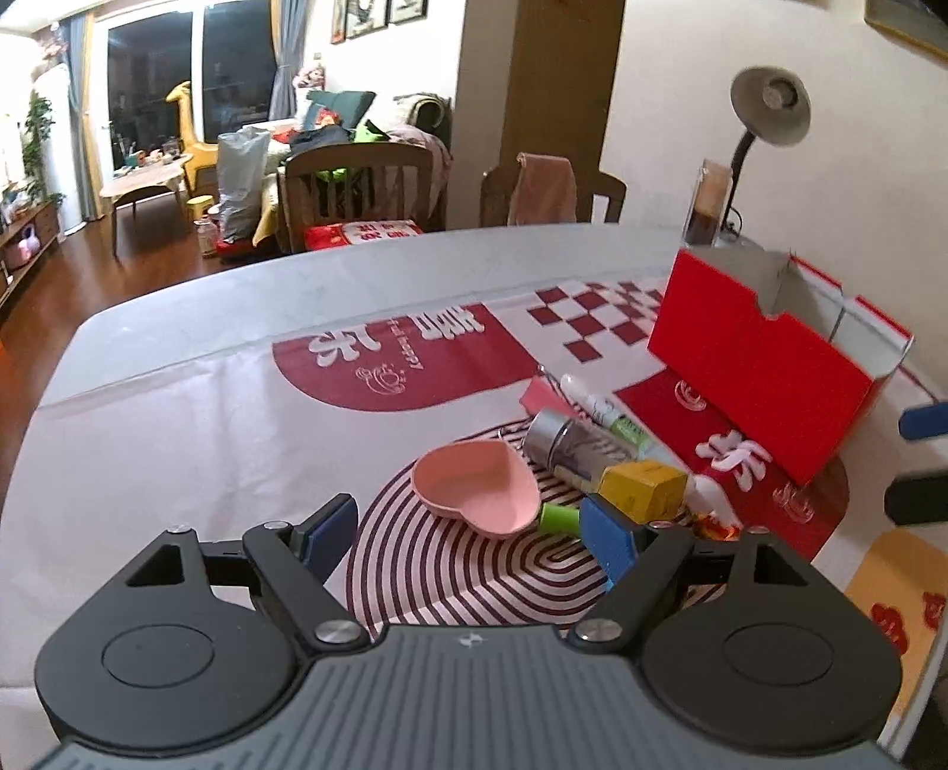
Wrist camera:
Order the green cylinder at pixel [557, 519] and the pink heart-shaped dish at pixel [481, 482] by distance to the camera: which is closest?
the green cylinder
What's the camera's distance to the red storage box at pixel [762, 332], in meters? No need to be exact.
0.29 m
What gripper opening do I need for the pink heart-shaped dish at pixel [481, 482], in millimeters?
75 mm
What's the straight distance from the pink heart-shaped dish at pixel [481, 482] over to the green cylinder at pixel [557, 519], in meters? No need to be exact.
0.06 m
